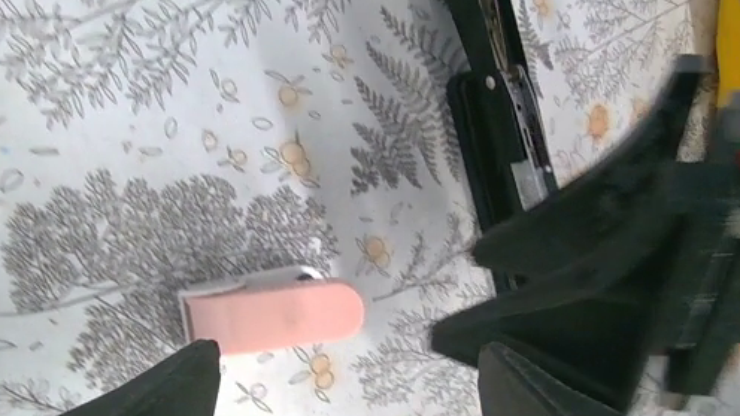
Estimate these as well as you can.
The pink staple holder seen at [285, 307] sideways from the fingers: how far? 23 millimetres left
What's the forward offset of the pink staple holder seen at [285, 307] from the fingertips along the tool axis? 46 millimetres
